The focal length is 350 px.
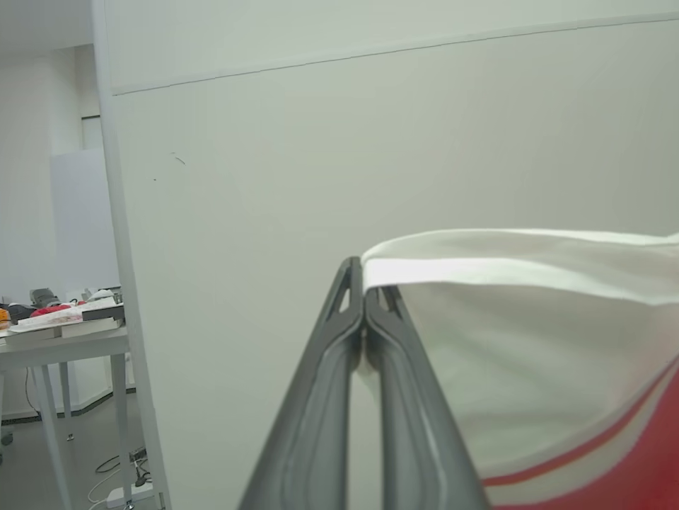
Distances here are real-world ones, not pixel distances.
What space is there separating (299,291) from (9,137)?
306.5 cm

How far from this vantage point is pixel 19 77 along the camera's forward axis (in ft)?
7.925

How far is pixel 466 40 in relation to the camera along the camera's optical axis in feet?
1.794

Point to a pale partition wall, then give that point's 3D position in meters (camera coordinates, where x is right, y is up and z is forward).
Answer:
(394, 142), at (0.091, 0.189, 0.567)

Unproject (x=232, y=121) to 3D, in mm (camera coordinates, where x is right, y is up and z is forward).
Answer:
(-180, 225, 576)

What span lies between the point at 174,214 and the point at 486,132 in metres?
0.544

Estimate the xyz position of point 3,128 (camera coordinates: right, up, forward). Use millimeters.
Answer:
(-2424, 911, 2412)

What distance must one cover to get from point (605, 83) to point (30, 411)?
3649mm

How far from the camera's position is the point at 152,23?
56.7 centimetres

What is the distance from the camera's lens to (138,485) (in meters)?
1.474

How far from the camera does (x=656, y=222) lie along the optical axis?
21.80 inches

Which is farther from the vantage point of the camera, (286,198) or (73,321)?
(73,321)

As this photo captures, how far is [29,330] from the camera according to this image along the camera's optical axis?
689mm

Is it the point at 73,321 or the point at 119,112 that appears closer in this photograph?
the point at 119,112

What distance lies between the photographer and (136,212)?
59.3 cm

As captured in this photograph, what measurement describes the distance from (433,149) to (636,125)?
1.131ft

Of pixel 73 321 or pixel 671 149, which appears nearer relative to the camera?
pixel 671 149

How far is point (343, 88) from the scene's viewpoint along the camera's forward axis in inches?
22.16
